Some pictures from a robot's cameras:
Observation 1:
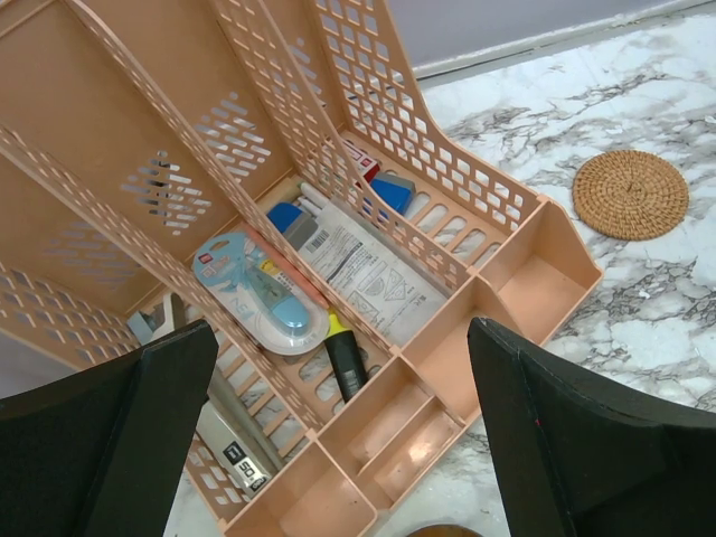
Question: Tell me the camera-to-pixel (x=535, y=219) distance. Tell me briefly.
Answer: Close to 0.34 metres.

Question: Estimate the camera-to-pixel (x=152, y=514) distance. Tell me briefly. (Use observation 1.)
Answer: It's about 0.10 metres away.

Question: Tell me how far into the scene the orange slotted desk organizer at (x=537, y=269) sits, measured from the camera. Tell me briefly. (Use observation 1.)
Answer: The camera is 0.40 metres from the orange slotted desk organizer at (x=537, y=269).

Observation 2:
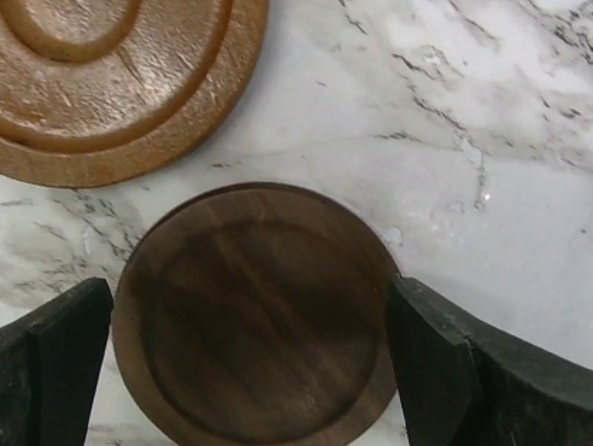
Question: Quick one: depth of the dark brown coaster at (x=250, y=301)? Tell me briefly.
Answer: Roughly 0.17 metres from the viewpoint.

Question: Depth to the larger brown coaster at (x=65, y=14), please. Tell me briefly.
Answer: Somewhere near 0.15 metres.

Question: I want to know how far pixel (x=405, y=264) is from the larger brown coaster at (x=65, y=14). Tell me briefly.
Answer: They're about 0.12 metres apart.

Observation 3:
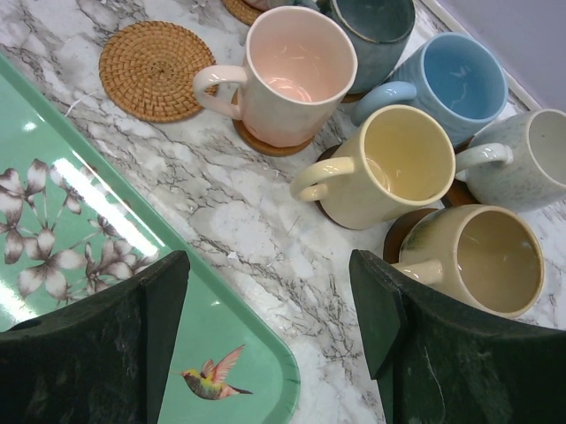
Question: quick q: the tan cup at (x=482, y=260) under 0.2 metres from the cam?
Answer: No

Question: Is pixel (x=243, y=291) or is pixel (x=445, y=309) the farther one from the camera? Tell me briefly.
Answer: I think pixel (x=243, y=291).

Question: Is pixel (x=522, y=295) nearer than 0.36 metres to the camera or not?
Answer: Yes

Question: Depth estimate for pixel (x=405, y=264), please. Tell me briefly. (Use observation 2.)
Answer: Looks like 0.17 metres.

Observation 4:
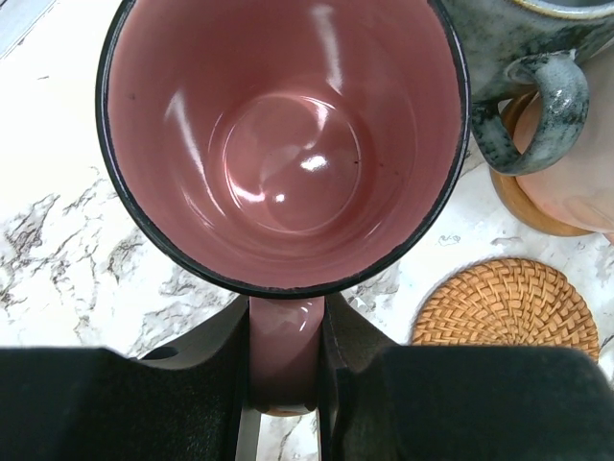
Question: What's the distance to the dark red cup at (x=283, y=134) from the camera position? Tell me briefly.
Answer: Roughly 0.12 metres from the viewpoint.

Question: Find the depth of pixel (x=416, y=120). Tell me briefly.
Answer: Looks like 0.10 metres.

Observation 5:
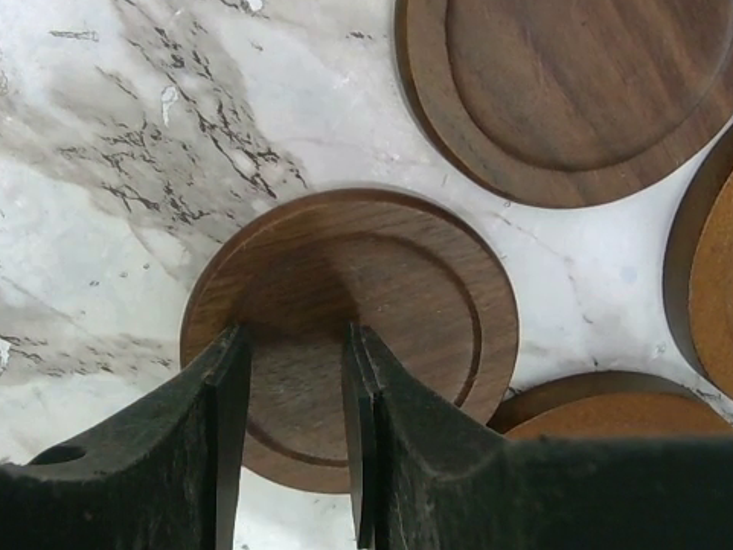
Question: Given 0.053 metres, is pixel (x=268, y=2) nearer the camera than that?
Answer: No

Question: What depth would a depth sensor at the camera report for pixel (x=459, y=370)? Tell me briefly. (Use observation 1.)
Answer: Estimated at 0.35 metres.

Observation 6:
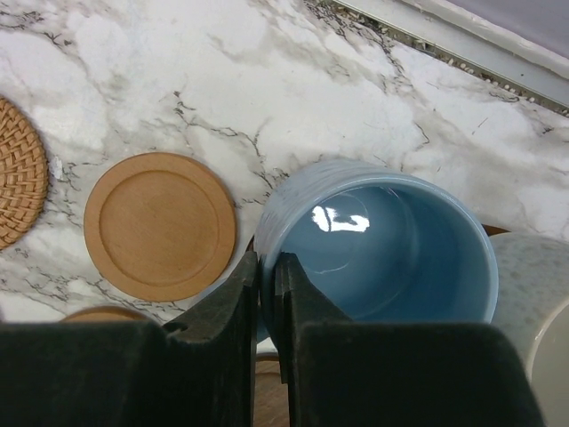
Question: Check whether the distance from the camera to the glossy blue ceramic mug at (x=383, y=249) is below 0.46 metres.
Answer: Yes

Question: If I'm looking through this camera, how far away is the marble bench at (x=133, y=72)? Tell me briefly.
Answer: It's roughly 0.20 metres from the lens.

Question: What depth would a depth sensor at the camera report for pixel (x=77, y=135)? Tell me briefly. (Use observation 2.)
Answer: 0.15 metres, roughly.

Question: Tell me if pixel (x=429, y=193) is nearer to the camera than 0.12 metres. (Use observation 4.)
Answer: Yes

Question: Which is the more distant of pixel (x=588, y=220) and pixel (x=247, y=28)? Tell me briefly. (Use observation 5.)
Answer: It would be pixel (x=588, y=220).

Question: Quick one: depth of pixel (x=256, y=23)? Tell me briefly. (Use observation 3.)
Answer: Close to 0.26 metres.

